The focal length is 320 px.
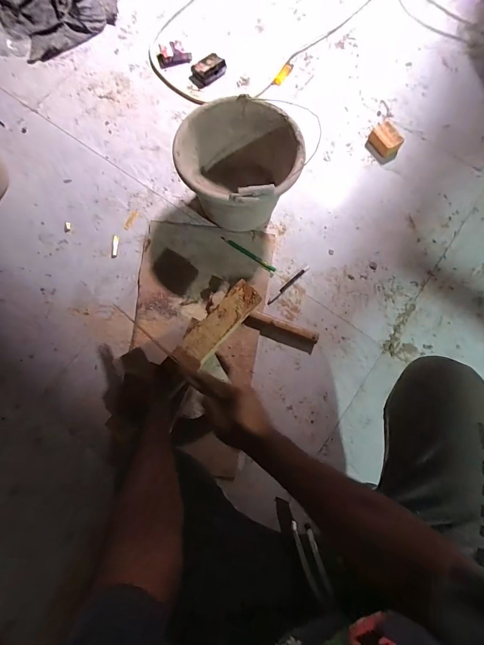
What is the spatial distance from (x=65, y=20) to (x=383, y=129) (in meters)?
1.054

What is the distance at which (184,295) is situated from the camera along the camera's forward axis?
814 mm

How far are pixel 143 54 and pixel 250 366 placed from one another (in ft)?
3.363

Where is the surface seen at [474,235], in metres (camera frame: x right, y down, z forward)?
(0.630, -0.236, 0.876)

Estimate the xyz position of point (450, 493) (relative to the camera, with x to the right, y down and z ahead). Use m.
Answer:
(0.268, 0.219, 0.414)

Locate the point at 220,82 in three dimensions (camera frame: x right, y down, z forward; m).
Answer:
(-0.065, -0.736, 0.987)

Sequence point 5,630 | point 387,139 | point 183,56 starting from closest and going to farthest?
point 5,630 → point 387,139 → point 183,56

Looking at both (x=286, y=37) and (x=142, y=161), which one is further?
(x=286, y=37)

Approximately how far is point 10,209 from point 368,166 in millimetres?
1025

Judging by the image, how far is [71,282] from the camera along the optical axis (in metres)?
0.842

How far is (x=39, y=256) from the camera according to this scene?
0.847 metres

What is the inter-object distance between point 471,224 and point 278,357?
653 millimetres

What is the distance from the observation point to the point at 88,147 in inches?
36.20

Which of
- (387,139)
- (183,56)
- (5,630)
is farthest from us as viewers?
(183,56)

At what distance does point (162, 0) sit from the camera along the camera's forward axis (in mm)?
1091

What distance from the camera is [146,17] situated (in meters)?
1.065

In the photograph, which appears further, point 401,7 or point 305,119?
point 401,7

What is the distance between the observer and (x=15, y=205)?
907 millimetres

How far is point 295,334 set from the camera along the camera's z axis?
789 millimetres

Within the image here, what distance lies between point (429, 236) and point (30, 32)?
1.357 metres

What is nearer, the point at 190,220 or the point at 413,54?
the point at 190,220

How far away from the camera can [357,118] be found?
3.143ft

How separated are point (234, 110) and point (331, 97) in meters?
0.405
